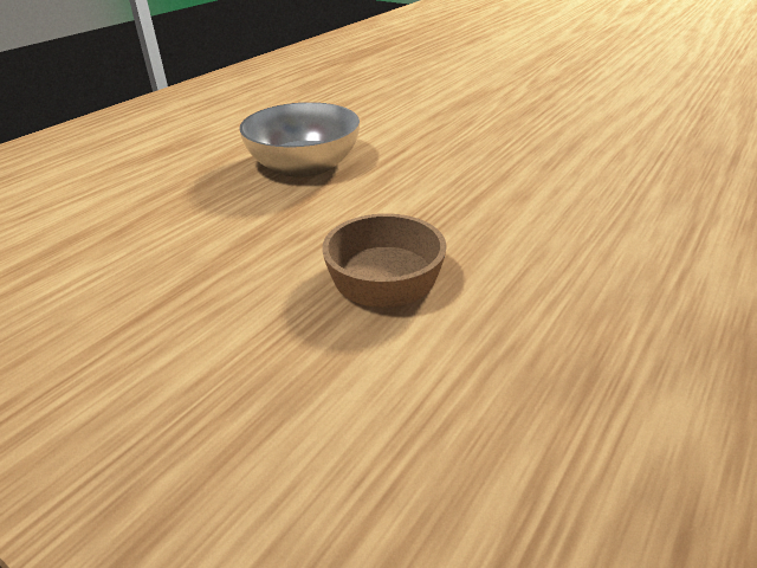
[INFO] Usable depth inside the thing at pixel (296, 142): 0.037 metres
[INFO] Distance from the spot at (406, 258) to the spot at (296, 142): 0.258 metres
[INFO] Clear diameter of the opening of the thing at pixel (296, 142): 0.119 metres
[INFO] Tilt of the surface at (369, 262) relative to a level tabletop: 0 deg
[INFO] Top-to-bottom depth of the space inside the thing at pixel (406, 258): 0.026 metres
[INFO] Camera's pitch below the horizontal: 37 deg
